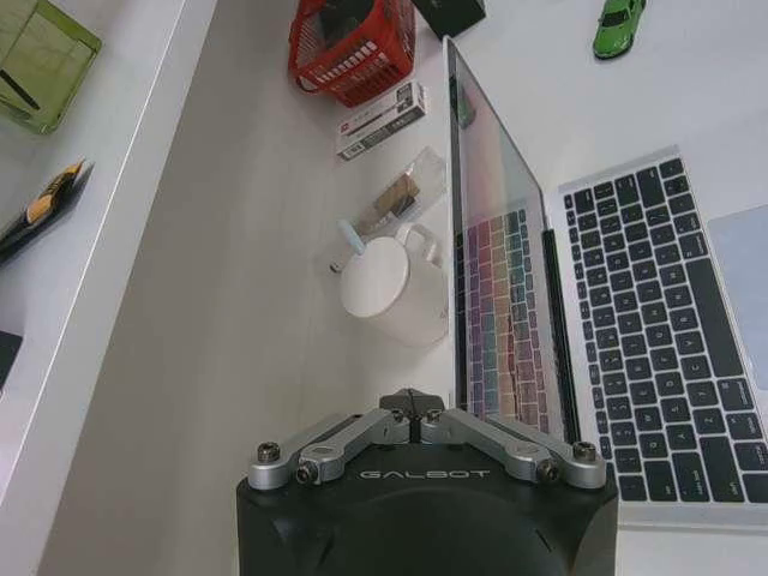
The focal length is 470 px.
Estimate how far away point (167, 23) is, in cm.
27.3
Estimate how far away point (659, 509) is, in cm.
31.2
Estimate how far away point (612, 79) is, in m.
0.475
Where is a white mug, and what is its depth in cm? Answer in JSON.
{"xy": [393, 282], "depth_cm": 42.4}
